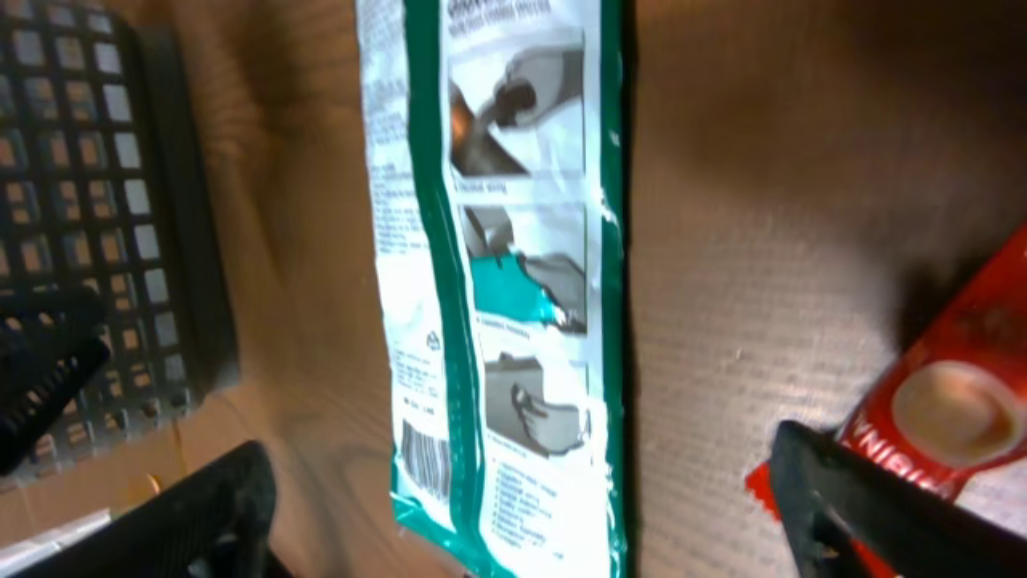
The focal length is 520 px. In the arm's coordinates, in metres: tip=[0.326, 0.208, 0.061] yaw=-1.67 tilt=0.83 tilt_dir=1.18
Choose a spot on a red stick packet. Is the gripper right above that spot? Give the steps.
Red stick packet: pixel (936, 424)
Spot straight below the gripper: (700, 373)
Offset right in the picture ≈ 0.052 m
Offset up in the picture ≈ 0.009 m (measured parallel to the ground, though from here the point appears below the landing spot)
Picture right, in the arm's axes = (cos(yaw), sin(yaw)) = (cos(-1.67), sin(-1.67)) = (-0.099, -0.995)
Picture up, in the arm's axes = (-sin(yaw), cos(yaw)) = (0.995, -0.099)
Move = offset right * picture right + offset up * picture up = 0.052 * (-0.099, -0.995) + 0.009 * (0.995, -0.099) = (0.004, -0.053) m
Target = tip + move = (0.326, 0.208) + (0.004, -0.053) = (0.330, 0.155) m
Length of the move = sqrt(0.004^2 + (-0.053)^2) = 0.053 m
Lined up (within 0.02 m)? 0.053 >= 0.02, so no
